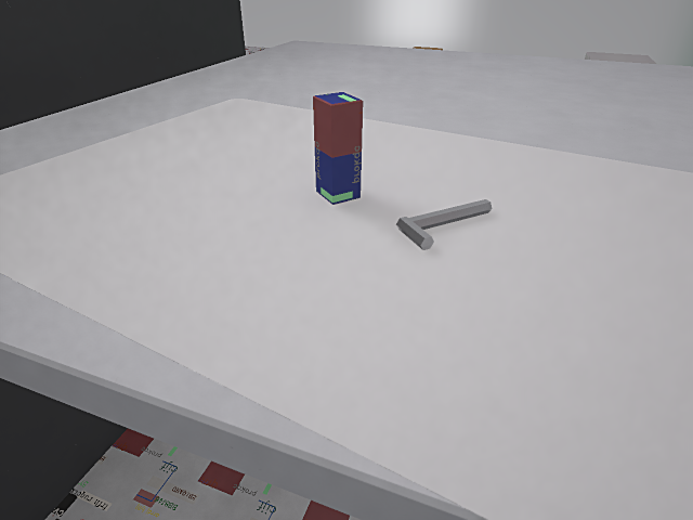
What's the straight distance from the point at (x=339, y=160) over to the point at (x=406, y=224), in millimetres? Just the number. 66
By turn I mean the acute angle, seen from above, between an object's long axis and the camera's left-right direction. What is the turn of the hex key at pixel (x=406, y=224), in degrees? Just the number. 26
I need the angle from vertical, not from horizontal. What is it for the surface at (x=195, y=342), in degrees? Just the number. 90
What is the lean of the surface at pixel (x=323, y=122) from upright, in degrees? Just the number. 0
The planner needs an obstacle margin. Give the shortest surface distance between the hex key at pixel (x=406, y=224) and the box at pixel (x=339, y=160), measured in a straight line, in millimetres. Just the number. 51
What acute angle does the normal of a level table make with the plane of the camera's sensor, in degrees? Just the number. 34
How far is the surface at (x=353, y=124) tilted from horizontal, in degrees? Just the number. 90
